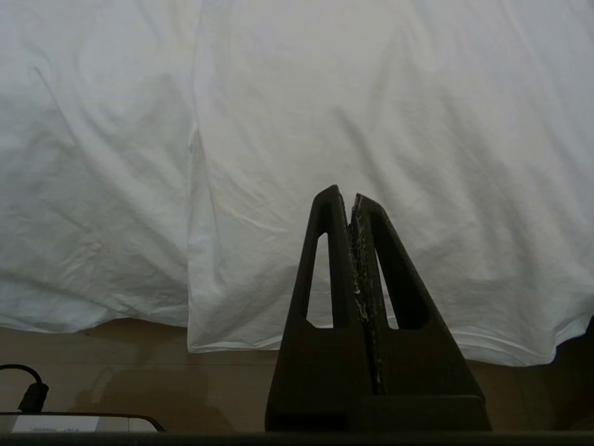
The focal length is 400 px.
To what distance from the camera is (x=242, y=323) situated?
0.429 meters

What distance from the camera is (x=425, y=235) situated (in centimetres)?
34.5

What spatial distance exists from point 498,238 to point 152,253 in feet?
1.137

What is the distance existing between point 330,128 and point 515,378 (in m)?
0.616

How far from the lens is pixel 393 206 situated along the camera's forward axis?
341 millimetres

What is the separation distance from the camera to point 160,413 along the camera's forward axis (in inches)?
28.59

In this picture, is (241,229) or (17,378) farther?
(17,378)

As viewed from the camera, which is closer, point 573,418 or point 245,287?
point 245,287

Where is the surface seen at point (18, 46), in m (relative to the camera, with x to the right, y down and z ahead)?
(-0.272, -0.173, 0.408)

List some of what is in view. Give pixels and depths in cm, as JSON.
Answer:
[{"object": "floor", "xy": [241, 384], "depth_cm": 74.2}]

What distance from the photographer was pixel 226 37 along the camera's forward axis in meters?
0.376

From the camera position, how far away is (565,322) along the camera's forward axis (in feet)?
1.152

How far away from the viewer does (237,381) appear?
0.745 m

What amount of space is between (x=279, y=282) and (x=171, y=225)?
131 millimetres

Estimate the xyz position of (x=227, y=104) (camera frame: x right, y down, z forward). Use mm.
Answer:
(-61, -103, 357)

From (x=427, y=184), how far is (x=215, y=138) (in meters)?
0.187

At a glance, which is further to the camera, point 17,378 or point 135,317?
point 17,378

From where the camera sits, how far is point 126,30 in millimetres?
410
